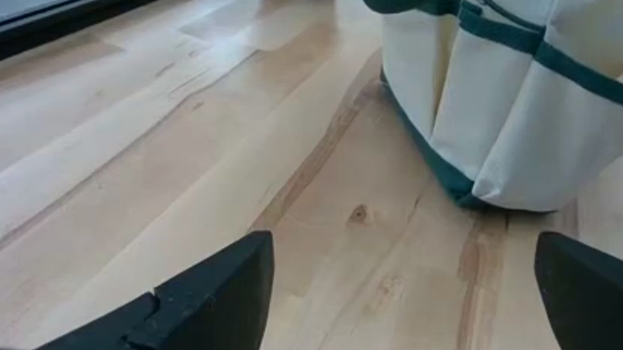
[request] camera to point (111, 271) distance pls
Round it. Reply in plain English.
[reply] About 22 cm from the camera.
[request] How much distance separates the camera from point (279, 344)? Round it. Reply in plain English.
[reply] Around 20 cm.
[request] From where this photo was taken, how far away is point (17, 174)? Round it. Reply in plain English.
[reply] Depth: 26 cm.
[request] Can you tell how far point (451, 346) is from the camera? Round it. Reply in plain English.
[reply] Maybe 20 cm.
[request] How far away does point (333, 193) sit from the point where this was shot? Round it. Reply in plain English.
[reply] Somewhere near 27 cm.
[request] Find out if point (315, 2) is farther than 31 cm from the camera
(Y/N)
[reply] Y
